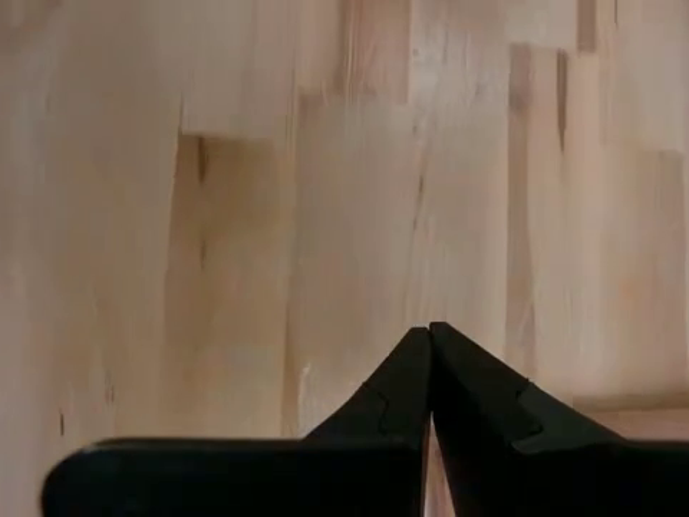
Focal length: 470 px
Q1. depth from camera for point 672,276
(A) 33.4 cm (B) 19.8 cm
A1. B

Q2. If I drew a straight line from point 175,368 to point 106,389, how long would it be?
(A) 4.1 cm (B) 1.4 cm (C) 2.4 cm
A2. C

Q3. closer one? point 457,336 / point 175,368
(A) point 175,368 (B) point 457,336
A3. B

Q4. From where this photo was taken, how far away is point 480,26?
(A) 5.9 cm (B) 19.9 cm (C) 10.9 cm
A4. B

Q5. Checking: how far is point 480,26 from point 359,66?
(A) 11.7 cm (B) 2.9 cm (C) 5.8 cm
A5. C

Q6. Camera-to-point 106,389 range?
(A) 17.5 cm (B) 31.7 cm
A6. A

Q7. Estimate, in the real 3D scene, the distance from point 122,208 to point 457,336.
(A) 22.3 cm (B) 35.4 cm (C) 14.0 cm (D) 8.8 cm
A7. C

